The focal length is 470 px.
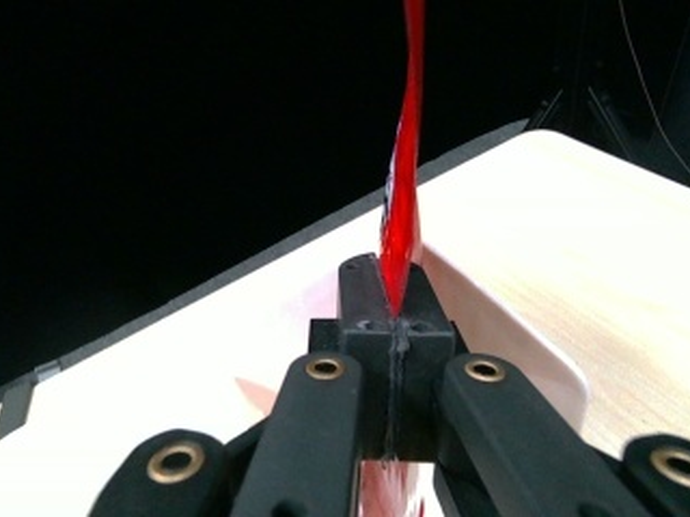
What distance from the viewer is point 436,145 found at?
47.58 inches

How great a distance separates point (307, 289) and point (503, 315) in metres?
0.097

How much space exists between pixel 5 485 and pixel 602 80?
1324 mm

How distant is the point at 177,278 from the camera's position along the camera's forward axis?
1017 millimetres

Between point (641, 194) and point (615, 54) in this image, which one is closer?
point (641, 194)

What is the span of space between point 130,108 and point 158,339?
0.586 meters

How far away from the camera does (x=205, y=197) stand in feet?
3.071

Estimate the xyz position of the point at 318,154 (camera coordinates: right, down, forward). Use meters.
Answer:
(-0.058, -0.221, 0.992)

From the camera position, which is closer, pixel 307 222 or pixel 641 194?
pixel 641 194

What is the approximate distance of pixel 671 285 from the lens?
302 millimetres

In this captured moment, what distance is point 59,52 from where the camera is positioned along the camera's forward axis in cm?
70.2

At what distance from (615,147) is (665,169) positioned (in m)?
0.122

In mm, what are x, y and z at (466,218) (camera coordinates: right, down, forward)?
(99, -33, 387)

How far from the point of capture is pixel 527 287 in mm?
324

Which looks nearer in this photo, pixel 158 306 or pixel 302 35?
pixel 302 35

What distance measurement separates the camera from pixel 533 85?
121.2 centimetres

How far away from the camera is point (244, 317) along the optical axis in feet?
0.765

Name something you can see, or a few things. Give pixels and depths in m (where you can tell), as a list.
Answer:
- red packet (404, 162)
- tray (531, 345): 0.191 m
